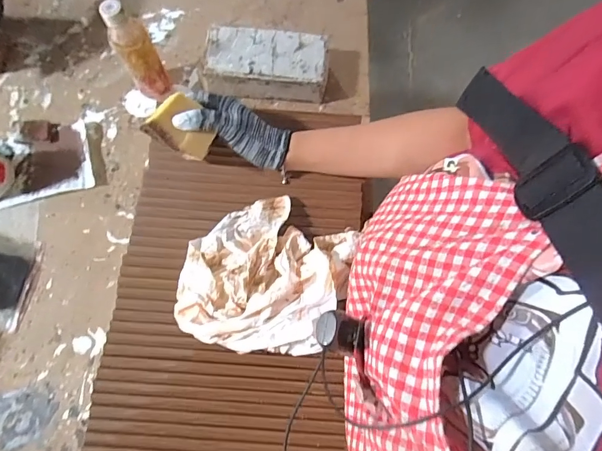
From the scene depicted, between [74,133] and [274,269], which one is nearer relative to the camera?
[274,269]

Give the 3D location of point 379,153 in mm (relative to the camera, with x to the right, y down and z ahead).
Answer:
(94, -86, 442)

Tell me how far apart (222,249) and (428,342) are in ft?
0.984

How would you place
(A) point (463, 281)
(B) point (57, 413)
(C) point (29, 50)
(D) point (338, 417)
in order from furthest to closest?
(C) point (29, 50) > (B) point (57, 413) > (D) point (338, 417) > (A) point (463, 281)

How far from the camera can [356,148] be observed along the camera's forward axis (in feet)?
1.462

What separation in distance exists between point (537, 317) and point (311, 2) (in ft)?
2.455

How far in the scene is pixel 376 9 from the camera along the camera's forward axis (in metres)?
1.983

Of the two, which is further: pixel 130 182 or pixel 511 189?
pixel 130 182

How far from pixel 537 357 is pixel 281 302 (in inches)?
10.37

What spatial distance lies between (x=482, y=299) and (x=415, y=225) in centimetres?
6.7

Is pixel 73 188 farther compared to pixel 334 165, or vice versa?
pixel 73 188

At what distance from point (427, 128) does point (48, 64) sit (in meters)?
0.677

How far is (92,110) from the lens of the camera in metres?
0.649

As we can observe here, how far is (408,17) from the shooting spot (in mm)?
2032

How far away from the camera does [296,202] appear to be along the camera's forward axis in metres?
0.494

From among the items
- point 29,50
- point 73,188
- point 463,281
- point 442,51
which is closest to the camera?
point 463,281

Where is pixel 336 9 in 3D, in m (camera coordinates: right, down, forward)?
(0.070, -0.430, 0.739)

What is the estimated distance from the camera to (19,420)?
1.660 feet

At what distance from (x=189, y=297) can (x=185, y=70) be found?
1.533ft

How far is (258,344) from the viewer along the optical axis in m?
0.407

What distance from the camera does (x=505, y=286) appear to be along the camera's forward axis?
0.185 m

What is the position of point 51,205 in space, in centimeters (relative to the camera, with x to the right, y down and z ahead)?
(-40.4, -3.2, 59.2)

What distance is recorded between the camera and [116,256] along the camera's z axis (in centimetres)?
57.8
